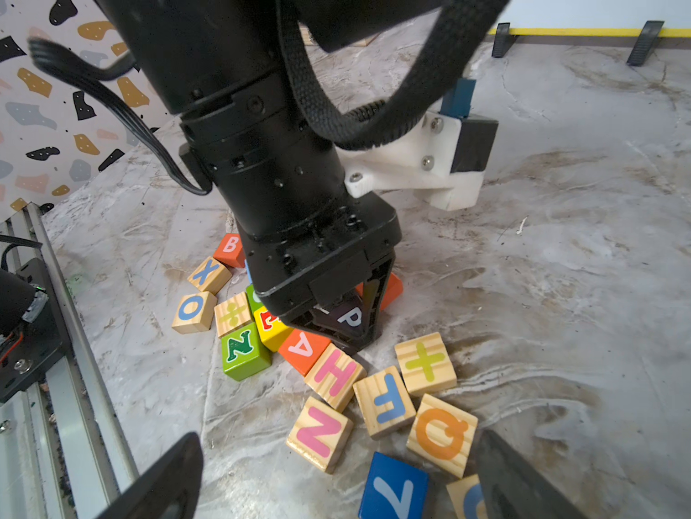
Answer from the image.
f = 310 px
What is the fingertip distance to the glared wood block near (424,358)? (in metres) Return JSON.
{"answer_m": 0.106}

